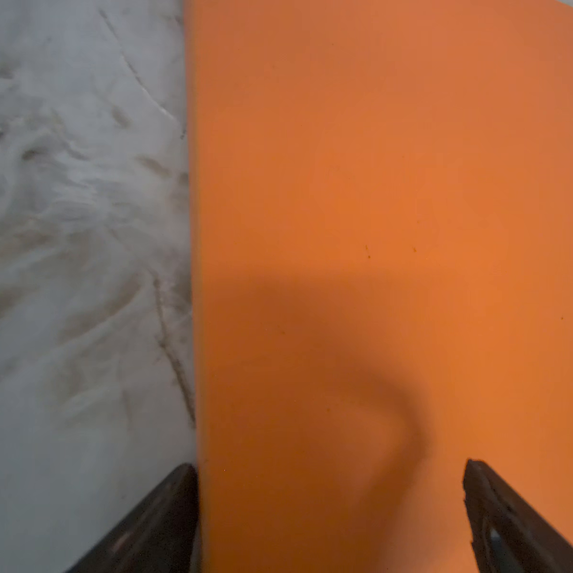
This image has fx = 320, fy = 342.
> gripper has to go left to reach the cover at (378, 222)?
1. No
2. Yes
1. No
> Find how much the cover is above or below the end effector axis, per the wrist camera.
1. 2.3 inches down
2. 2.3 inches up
2. 2.3 inches up
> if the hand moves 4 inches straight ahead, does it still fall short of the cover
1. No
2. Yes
1. No
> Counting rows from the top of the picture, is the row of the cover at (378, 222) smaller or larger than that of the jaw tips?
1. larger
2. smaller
2. smaller
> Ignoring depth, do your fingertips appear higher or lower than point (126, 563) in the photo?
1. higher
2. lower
1. higher
